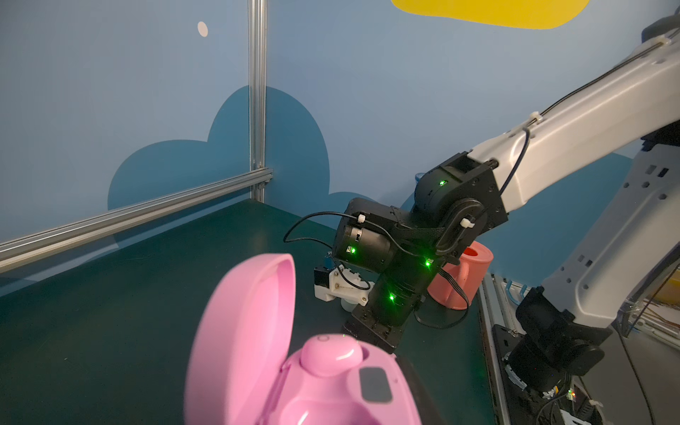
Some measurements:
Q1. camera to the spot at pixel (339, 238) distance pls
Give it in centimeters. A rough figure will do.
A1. 24 centimeters

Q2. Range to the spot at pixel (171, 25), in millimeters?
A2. 461 millimeters

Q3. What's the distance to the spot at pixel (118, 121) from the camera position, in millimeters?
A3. 433 millimeters

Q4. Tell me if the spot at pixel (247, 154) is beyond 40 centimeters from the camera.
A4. yep

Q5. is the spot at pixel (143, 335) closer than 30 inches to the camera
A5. yep

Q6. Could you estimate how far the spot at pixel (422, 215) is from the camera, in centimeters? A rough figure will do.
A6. 25 centimeters

